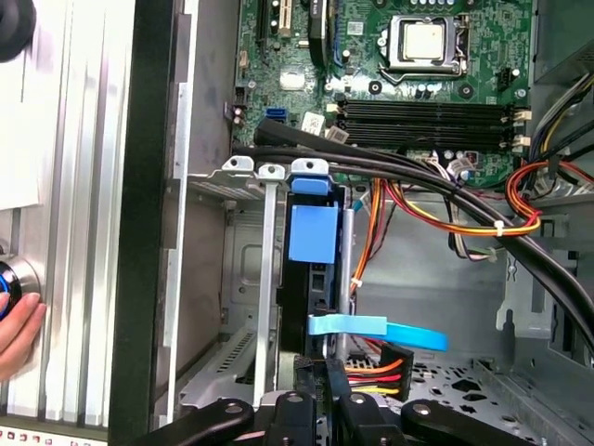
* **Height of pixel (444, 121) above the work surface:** 20 millimeters.
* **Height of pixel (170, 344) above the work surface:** 168 millimeters.
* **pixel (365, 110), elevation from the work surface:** 23 millimeters.
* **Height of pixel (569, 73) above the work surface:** 24 millimeters.
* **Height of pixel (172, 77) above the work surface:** 170 millimeters.
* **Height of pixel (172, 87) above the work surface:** 170 millimeters.
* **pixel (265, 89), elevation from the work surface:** 16 millimeters.
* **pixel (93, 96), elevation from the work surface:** 0 millimeters.
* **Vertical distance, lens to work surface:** 328 millimeters.
